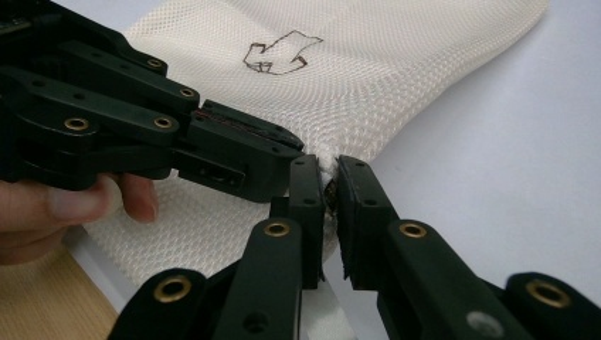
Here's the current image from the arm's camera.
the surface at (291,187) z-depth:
3 in
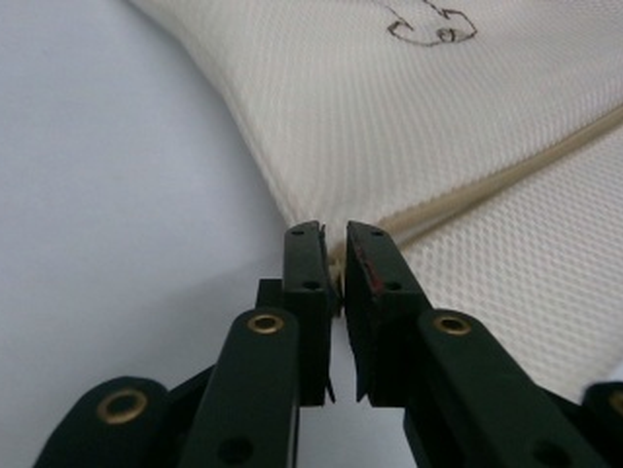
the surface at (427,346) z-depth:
3 in
